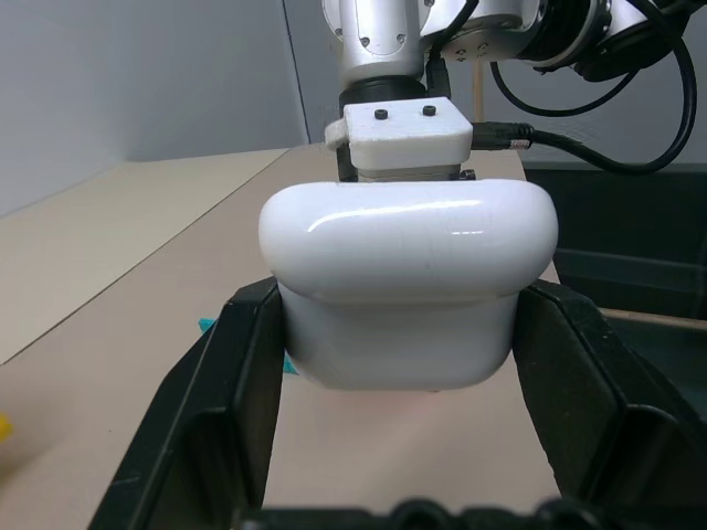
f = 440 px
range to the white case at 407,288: 7.5 cm.
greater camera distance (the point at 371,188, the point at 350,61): The point at 350,61.
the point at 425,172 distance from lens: 13.4 cm.
